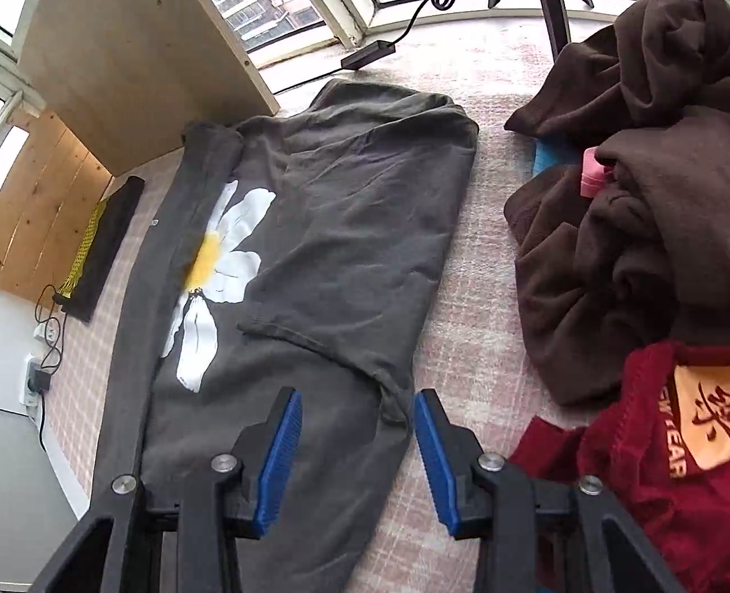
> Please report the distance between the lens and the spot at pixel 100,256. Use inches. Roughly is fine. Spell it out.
Eighteen inches
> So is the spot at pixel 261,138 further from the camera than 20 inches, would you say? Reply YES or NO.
NO
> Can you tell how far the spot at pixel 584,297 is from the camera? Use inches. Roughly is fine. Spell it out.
Five inches
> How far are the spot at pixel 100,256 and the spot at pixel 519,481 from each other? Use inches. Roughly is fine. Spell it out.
Twenty-four inches
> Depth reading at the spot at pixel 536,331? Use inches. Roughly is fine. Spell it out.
Six inches
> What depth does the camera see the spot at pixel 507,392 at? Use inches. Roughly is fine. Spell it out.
Seven inches
